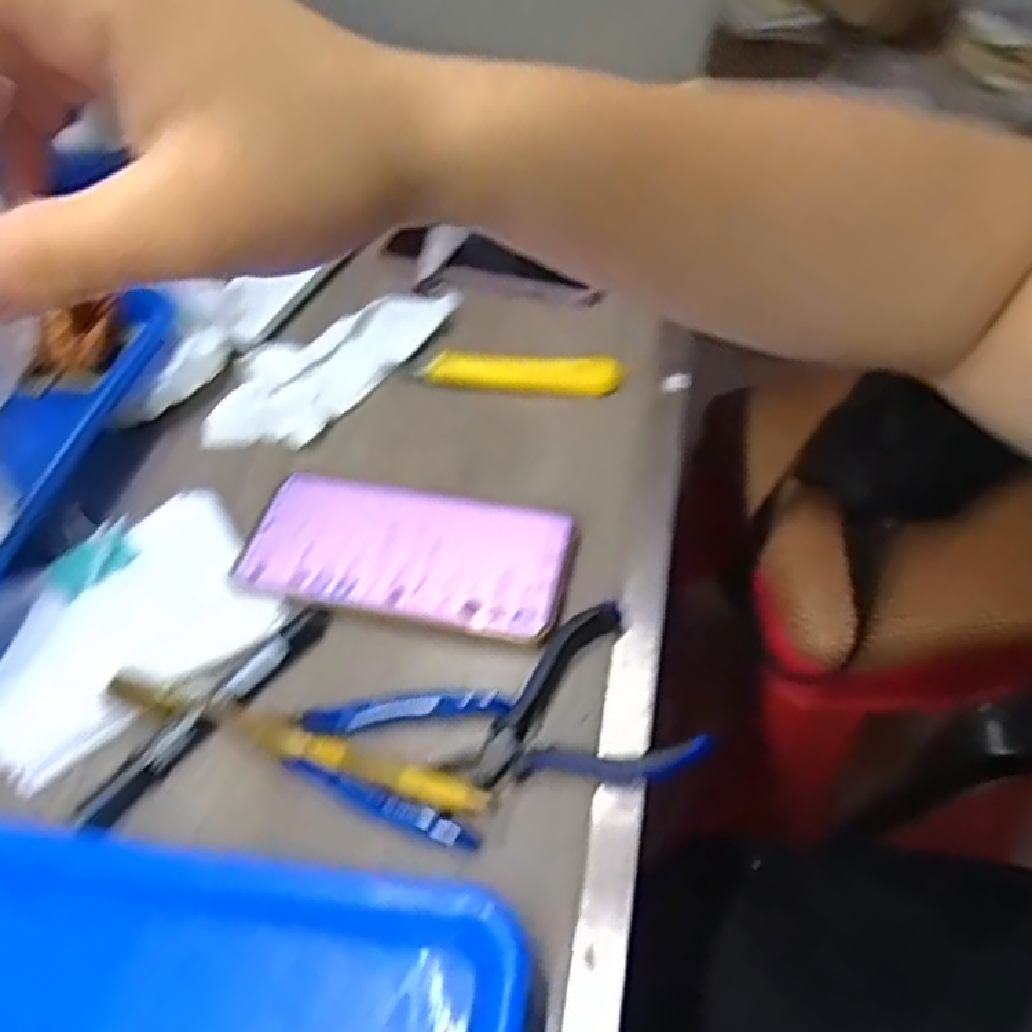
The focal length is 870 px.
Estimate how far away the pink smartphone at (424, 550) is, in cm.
44.3
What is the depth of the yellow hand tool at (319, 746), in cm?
37.4
